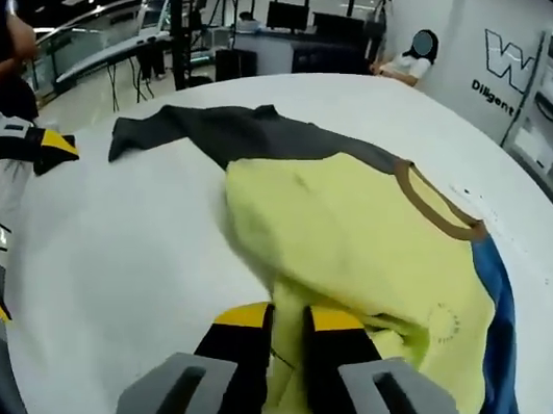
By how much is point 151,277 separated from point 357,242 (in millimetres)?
155

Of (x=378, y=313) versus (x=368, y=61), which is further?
(x=368, y=61)

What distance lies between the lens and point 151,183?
194 mm

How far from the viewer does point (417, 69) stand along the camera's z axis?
1.171m

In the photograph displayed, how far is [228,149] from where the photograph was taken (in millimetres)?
233

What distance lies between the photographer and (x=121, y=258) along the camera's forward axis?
0.137 metres

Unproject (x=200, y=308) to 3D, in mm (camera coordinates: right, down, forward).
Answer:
(-48, 64, 123)

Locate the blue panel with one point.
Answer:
[498,330]

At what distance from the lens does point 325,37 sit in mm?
1893

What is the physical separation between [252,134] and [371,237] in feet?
0.566

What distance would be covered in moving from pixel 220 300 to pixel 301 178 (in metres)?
0.129

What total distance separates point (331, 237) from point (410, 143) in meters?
0.262

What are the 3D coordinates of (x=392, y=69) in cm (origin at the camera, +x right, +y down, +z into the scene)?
(92.0, -111.4, 133.4)

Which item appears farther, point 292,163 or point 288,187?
point 292,163

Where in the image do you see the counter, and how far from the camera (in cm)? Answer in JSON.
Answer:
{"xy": [126, 256], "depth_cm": 13.9}

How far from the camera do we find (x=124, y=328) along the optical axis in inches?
4.07

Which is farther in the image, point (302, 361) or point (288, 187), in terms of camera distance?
point (288, 187)

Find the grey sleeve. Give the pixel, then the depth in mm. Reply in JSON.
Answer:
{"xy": [210, 131], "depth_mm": 256}

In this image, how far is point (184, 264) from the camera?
14.3 cm

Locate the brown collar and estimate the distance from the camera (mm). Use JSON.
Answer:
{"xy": [434, 204], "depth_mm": 195}

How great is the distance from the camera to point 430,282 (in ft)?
0.445
